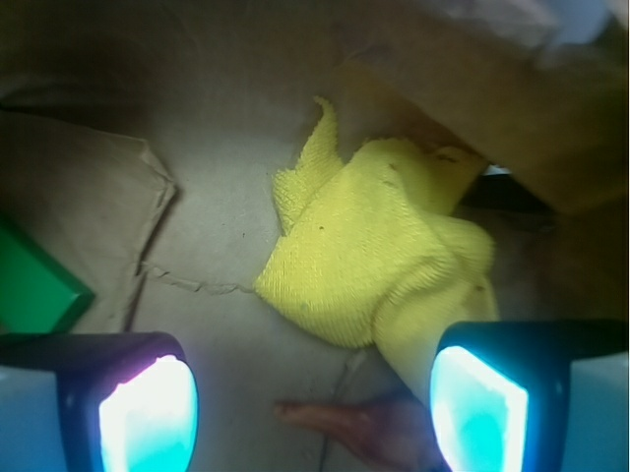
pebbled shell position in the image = Not in view
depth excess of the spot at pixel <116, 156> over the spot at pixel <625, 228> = 6.9 centimeters
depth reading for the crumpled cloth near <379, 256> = 11.6 centimeters
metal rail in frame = No
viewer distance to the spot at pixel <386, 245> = 11.6 centimeters
